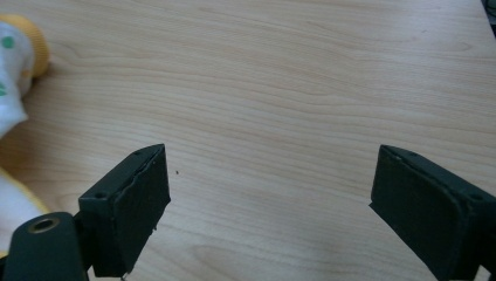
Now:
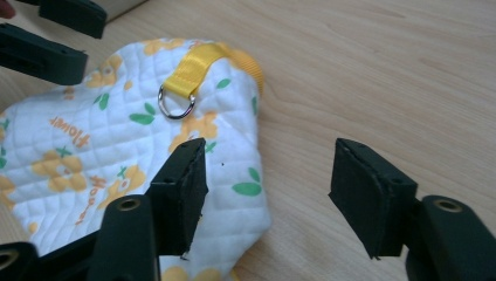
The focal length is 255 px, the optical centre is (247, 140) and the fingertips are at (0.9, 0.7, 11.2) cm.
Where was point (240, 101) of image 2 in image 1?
out of view
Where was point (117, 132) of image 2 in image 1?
out of view
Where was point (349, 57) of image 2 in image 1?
[144, 17]
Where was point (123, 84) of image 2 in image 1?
out of view
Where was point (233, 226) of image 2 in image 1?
out of view
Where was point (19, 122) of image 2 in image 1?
out of view
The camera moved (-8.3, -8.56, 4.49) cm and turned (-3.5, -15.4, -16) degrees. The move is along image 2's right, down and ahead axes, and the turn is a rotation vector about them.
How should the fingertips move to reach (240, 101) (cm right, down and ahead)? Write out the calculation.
In image 1: out of view, so can't triangulate
Estimated depth ≈ 13.0 cm
Right of the camera = (x - centre x) · depth / focal length = (240 - 247) · 13.0 / 255 = -0.4 cm
Down from the camera = (y - centre y) · depth / focal length = (101 - 140) · 13.0 / 255 = -2.0 cm
From the fingertips = (right, down, depth) - fingertips = (-0.4, -2.0, 13.0) - (0.9, 0.7, 11.2) = (-1.3, -2.7, 1.8) cm
Between the fingers? no
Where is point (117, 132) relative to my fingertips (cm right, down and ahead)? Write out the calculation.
In image 1: out of view, so can't triangulate
Estimated depth ≈ 14.3 cm
Right of the camera = (x - centre x) · depth / focal length = (117 - 247) · 14.3 / 255 = -7.3 cm
Down from the camera = (y - centre y) · depth / focal length = (132 - 140) · 14.3 / 255 = -0.4 cm
From the fingertips = (right, down, depth) - fingertips = (-7.3, -0.4, 14.3) - (0.9, 0.7, 11.2) = (-8.2, -1.1, 3.1) cm
Between the fingers? no
